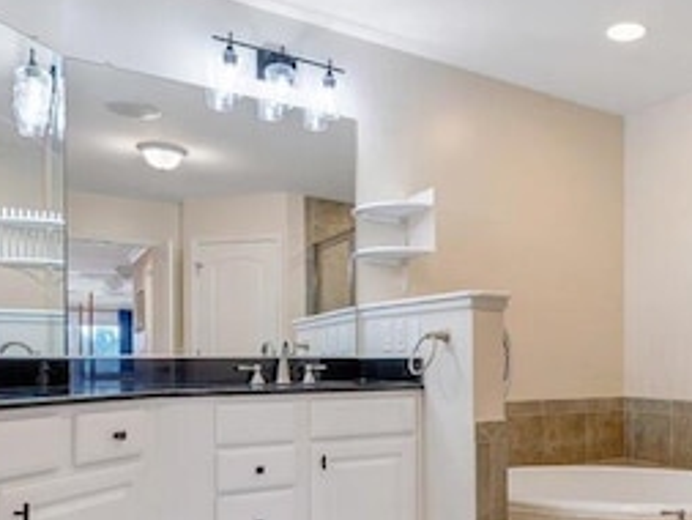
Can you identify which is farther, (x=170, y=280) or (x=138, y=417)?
(x=170, y=280)

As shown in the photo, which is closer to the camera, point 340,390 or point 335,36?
point 340,390

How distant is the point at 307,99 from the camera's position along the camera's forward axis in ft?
10.9

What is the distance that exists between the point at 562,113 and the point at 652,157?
21.7 inches

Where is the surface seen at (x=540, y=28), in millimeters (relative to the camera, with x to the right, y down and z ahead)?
(861, -982, 3057)

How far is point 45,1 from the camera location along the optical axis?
9.69 ft

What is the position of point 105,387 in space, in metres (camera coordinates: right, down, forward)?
(-0.81, 0.48, 2.76)

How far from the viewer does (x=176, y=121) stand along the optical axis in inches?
123

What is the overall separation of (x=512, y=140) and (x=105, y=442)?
2386 millimetres

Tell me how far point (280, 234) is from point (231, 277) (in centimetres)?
29

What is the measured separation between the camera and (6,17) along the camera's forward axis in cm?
282

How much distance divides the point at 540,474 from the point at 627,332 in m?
1.03

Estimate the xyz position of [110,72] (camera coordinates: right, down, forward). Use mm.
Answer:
(-798, -657, 3060)

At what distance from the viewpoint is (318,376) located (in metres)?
3.11

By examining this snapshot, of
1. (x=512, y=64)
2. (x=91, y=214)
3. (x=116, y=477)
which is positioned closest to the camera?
(x=116, y=477)

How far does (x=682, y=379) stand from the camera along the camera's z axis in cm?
326

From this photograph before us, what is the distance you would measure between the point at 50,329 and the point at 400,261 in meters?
1.42

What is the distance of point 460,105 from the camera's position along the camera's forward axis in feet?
11.6

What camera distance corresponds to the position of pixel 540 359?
3.48 m

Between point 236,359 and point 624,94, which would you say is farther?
point 624,94

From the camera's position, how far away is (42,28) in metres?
2.93

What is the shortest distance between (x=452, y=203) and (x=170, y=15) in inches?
53.2

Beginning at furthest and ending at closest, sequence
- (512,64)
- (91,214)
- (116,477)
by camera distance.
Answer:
1. (512,64)
2. (91,214)
3. (116,477)
